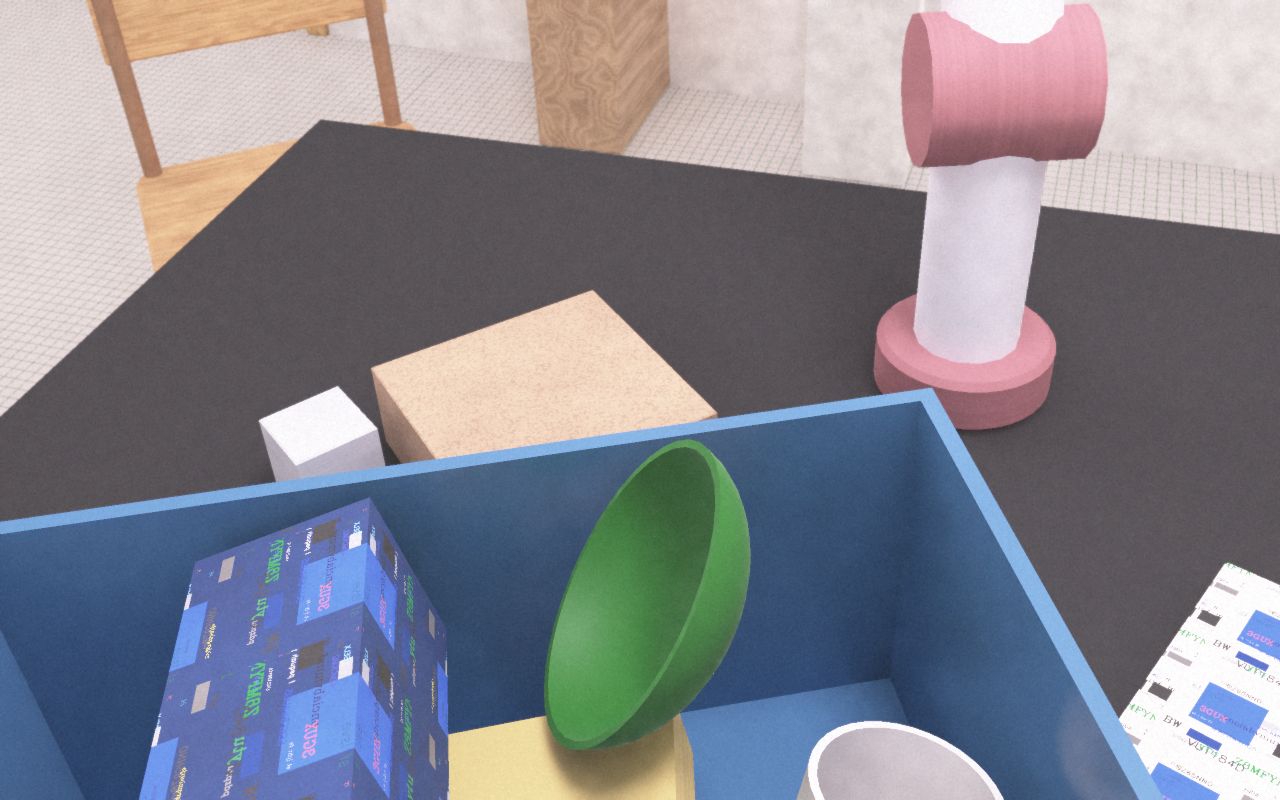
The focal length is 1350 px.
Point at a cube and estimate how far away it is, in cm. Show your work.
Pixel: (321, 438)
Endpoints: (266, 447), (372, 424)
Span in the image = sqrt((372 - 266)^2 + (447 - 424)^2) = 108 px
Real span: about 6.0 cm
Depth = focal length * real span / span in the image = 1350 * 6.0 / 108 = 75.0 cm
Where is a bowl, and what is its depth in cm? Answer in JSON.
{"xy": [649, 602], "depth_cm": 50.6}
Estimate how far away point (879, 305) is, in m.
0.881
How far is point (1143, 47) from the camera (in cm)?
279.6
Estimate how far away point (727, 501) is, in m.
0.435
